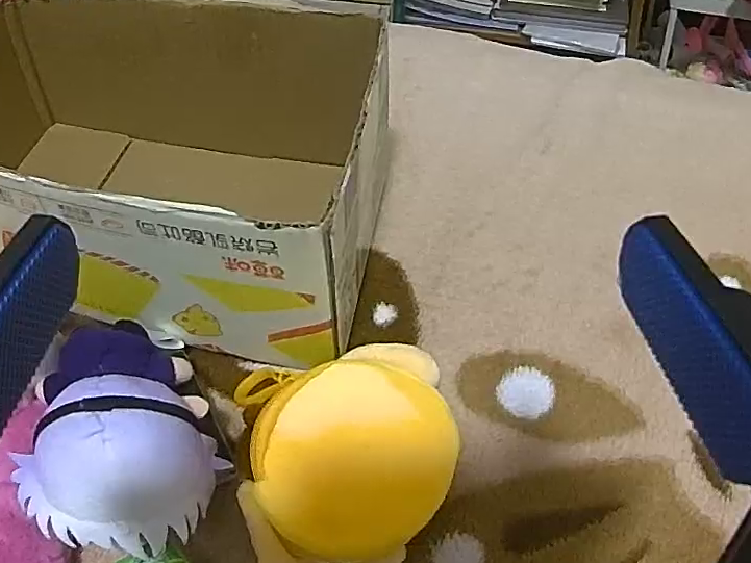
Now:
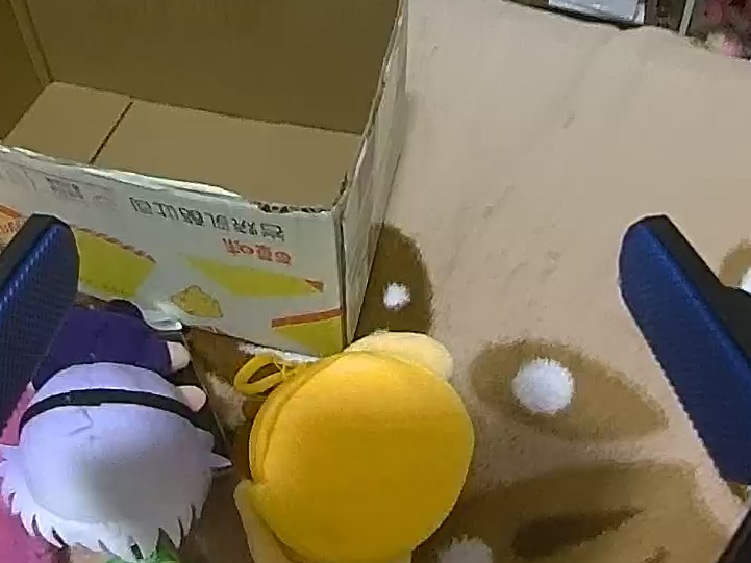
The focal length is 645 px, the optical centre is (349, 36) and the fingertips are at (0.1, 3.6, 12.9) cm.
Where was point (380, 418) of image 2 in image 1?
[371, 421]
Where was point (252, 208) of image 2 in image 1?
[248, 226]
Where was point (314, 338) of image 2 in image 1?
[308, 351]
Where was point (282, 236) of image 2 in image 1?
[276, 252]
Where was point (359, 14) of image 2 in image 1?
[342, 52]
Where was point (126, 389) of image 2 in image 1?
[134, 396]
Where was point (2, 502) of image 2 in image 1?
[17, 507]
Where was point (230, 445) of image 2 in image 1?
[232, 451]
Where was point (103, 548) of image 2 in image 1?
[115, 546]
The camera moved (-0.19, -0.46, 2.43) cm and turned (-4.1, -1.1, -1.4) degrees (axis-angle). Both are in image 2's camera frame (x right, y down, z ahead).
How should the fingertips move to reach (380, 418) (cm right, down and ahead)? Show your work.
In image 1: (371, 421)
Lens distortion: noticeable, but triangulation still works here
Without the rotation = (371, 421) rotated by (4.1, 1.1, 1.4) degrees = (374, 362)
Disparity in y = 362 - 418 = -56 px
Pixels from centre = 362 - 36 = 326 px
Depth = (focal length * move down - pixels from centre * move ahead) / disparity = (645 * (-0.46) - 326 * 2.43) / (-56) = (-296.7 - 792.18) / (-56) = -1088.88 / (-56) = 19.4 cm
Right of the camera ≈ 1.1 cm
Down from the camera ≈ 13.2 cm
From the fingertips = (right, down, depth) - fingertips = (1.1, 13.2, 19.4) - (0.1, 3.6, 12.9) = (1.0, 9.6, 6.5) cm
If I closed now, would that point be between the fingertips? no
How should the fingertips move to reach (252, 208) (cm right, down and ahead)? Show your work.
In image 1: (248, 226)
Lens distortion: small
Without the rotation = (248, 226) rotated by (4.1, 1.1, 1.4) degrees = (258, 174)
Disparity in y = 174 - 208 = -34 px
Pixels from centre = 174 - 36 = 138 px
Depth = (focal length * move down - pixels from centre * move ahead) / disparity = (645 * (-0.46) - 138 * 2.43) / (-34) = (-296.7 - 335.34) / (-34) = -632.04 / (-34) = 18.6 cm
Right of the camera ≈ -2.9 cm
Down from the camera ≈ 5.2 cm
From the fingertips = (right, down, depth) - fingertips = (-2.9, 5.2, 18.6) - (0.1, 3.6, 12.9) = (-3.0, 1.6, 5.7) cm
If I closed now, would that point be between the fingertips? no
